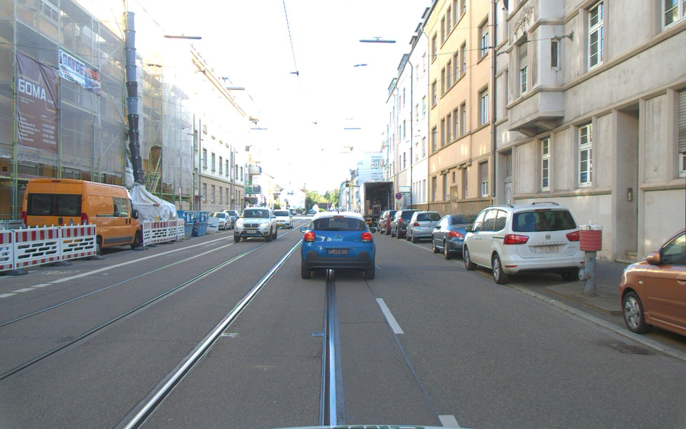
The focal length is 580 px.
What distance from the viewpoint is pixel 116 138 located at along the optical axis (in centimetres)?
2792

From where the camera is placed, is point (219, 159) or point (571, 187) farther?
point (219, 159)

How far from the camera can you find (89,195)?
18.4 m

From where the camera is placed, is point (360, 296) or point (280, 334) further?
point (360, 296)

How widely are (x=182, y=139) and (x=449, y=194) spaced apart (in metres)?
18.9

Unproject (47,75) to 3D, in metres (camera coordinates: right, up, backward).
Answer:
(-11.12, 4.74, -21.28)

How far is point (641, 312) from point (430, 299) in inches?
142

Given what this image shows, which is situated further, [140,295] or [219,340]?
[140,295]

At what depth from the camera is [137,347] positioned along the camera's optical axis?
6.54 m

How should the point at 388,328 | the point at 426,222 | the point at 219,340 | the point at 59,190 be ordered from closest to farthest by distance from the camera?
the point at 219,340 → the point at 388,328 → the point at 59,190 → the point at 426,222

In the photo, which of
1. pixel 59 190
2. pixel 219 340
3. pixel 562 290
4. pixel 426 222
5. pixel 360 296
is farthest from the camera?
pixel 426 222

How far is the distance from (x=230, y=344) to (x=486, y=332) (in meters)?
3.32

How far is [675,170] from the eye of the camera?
13052 millimetres

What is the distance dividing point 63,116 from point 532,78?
1981cm

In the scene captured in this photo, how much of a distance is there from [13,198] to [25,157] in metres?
1.59

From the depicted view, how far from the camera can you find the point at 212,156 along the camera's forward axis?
197 feet

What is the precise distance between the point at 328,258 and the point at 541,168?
12.2m

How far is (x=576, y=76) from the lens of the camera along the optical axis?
18.2 meters

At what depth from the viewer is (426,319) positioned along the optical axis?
854cm

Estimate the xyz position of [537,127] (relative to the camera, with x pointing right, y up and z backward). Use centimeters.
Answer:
(704, 295, -2147)

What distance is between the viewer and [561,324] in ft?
27.7

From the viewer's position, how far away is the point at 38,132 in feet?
67.2

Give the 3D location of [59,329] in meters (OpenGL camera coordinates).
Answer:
(-3.81, -1.49, -7.60)
